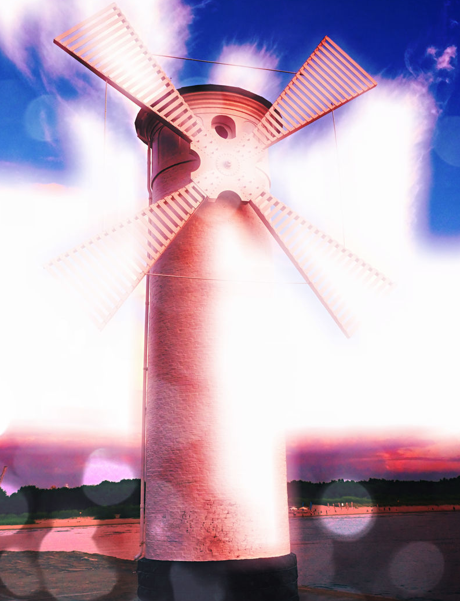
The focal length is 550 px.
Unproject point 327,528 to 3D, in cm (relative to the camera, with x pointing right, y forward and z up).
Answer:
(897, 5007, -2096)

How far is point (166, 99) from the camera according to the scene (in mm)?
8546

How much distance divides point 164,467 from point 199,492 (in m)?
0.64

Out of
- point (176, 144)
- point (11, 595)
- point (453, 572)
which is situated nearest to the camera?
point (176, 144)

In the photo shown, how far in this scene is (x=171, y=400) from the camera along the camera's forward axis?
7.94 metres

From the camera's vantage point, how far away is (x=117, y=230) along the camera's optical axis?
8.09m

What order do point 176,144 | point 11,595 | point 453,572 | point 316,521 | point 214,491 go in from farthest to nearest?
point 316,521
point 453,572
point 11,595
point 176,144
point 214,491

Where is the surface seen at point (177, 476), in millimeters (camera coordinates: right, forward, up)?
(-734, 7661, -2456)

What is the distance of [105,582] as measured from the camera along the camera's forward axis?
11941 millimetres

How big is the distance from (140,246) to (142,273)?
49 centimetres

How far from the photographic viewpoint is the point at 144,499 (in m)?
8.26

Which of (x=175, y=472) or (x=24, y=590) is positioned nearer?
(x=175, y=472)

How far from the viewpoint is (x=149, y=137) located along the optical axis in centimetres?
982

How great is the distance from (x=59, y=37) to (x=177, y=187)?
109 inches

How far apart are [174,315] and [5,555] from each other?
15.5m

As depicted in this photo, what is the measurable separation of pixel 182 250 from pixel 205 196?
2.96 ft

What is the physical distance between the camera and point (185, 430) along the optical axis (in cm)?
774

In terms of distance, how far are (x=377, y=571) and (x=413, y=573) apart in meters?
1.26

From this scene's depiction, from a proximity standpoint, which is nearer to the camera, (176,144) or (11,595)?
(176,144)

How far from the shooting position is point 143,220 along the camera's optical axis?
8241mm

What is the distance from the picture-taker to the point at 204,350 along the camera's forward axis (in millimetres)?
7999

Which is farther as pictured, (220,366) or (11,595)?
(11,595)

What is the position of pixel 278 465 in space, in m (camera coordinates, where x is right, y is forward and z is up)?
(0.72, 8.13, -2.45)
